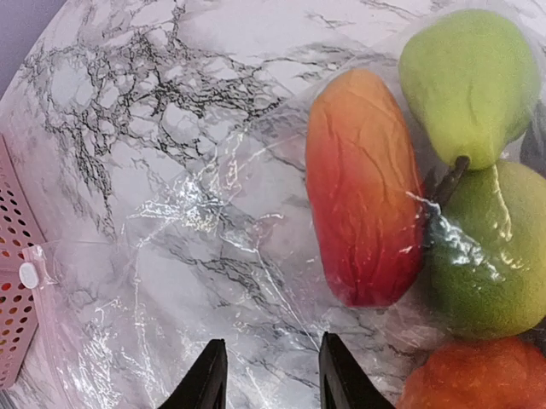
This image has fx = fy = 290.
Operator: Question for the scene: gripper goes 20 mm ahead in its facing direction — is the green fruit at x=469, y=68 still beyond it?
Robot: Yep.
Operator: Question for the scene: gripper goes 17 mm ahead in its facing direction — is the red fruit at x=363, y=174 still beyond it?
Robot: Yep.
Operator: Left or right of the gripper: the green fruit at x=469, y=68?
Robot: Right.
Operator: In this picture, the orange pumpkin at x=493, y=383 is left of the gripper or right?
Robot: Right.
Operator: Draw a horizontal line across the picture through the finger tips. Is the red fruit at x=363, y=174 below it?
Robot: Nope.
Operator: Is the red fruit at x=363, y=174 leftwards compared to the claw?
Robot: Nope.
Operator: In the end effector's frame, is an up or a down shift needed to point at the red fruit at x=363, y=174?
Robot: Up.
